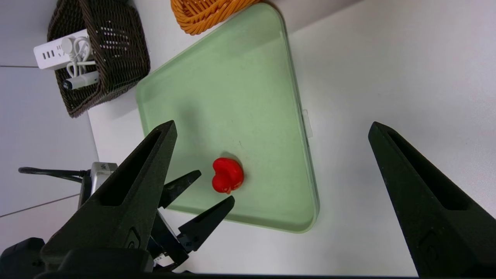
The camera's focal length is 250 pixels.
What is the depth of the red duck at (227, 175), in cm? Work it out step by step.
True size ≈ 3.9 cm
Endpoints: (215, 175), (243, 176)
Size in the image = sqrt((243 - 215)^2 + (176 - 175)^2) = 28 px
Depth = focal length * true size / size in the image = 250 * 3.9 / 28 = 34.8 cm
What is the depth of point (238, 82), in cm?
33.1
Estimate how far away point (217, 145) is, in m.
0.384
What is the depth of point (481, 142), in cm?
18.0
